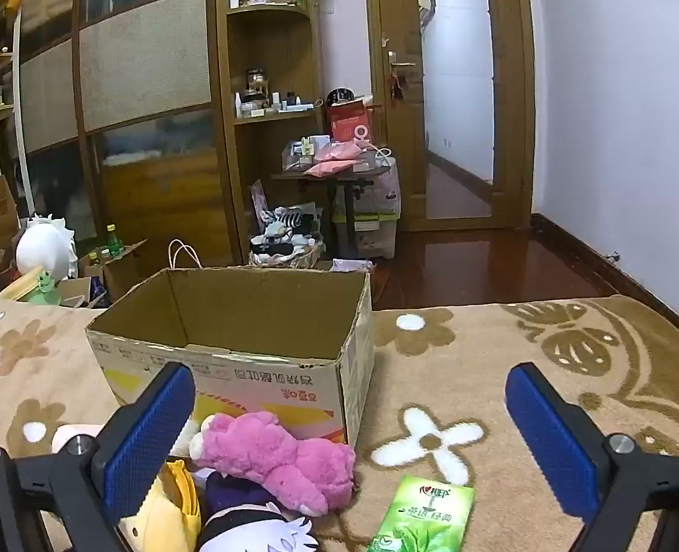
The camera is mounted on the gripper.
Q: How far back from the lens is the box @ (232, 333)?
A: Approximately 41.7 cm.
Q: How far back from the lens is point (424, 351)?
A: Approximately 39.7 cm.
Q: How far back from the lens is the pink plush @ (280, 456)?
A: Approximately 22.4 cm.
